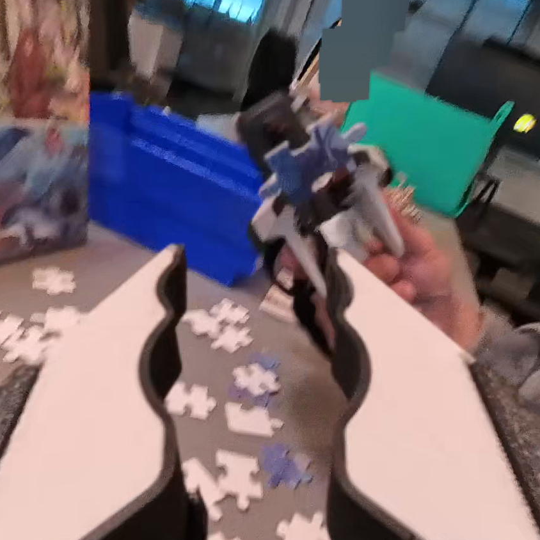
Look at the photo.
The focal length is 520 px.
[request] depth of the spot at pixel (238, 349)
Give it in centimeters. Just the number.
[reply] 43.6
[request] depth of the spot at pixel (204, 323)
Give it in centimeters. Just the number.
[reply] 45.4
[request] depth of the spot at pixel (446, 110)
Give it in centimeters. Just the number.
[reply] 137.7
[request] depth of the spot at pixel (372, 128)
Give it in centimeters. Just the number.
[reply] 145.0
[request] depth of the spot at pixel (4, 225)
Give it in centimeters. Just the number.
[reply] 41.9
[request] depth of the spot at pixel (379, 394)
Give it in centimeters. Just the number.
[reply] 8.6
